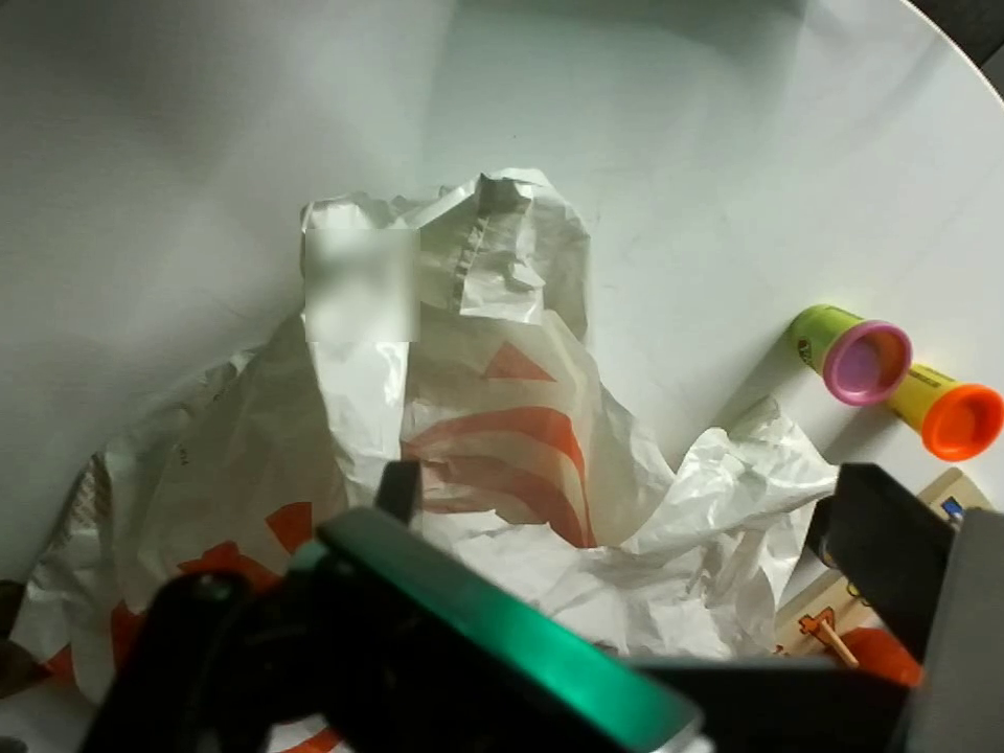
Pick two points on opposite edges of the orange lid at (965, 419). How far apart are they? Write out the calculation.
True span ~ 5.4 cm
Edges: (933, 452), (994, 391)
Span in pixels = sqrt((994 - 933)**2 + (452 - 391)**2) = 86 px
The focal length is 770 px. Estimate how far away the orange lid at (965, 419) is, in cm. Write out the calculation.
Distance = focal length * true span / span in pixels = 770 * 5.4 / 86 = 48.3 cm
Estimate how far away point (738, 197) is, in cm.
44.9
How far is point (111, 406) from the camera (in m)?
0.446
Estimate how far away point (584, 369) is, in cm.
43.2
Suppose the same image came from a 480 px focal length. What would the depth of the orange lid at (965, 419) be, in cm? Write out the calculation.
Distance = focal length * true span / span in pixels = 480 * 5.4 / 86 = 30.1 cm
